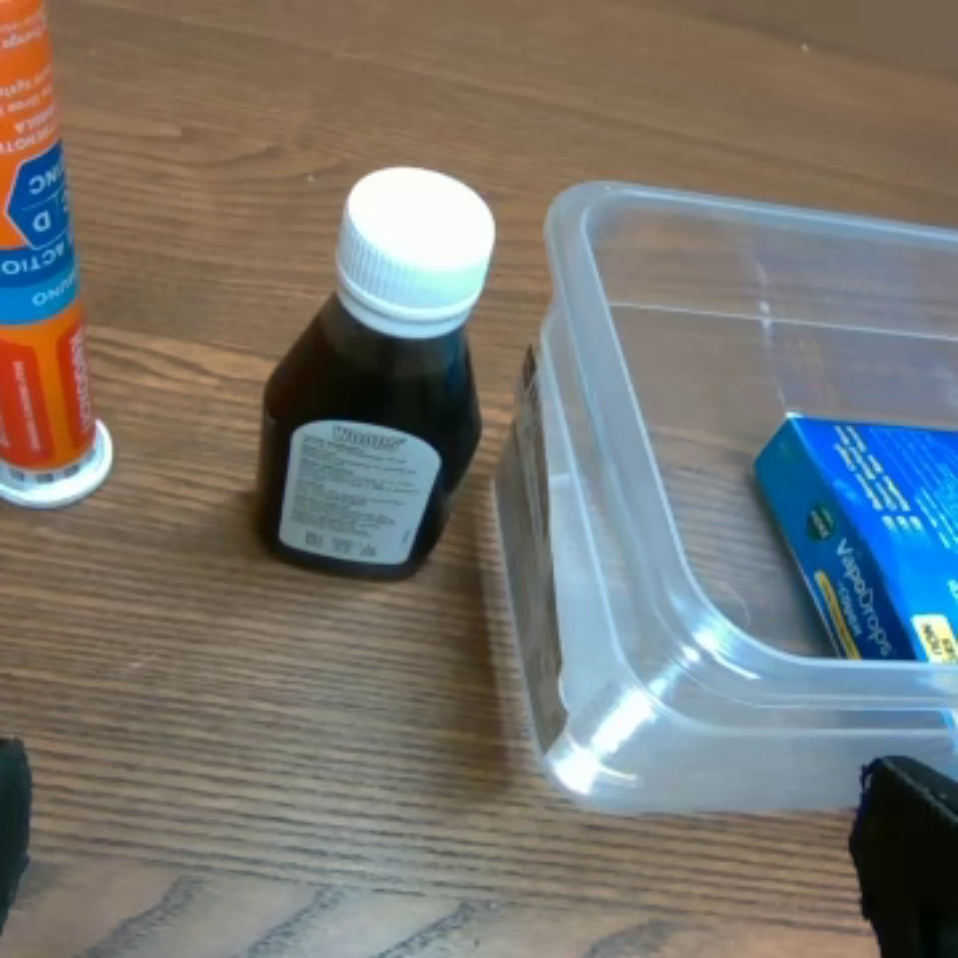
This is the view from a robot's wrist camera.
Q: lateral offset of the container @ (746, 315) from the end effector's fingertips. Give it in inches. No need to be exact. 4 inches right
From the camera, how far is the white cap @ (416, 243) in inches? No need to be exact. 6 inches
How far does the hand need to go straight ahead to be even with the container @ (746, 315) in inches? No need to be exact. 7 inches
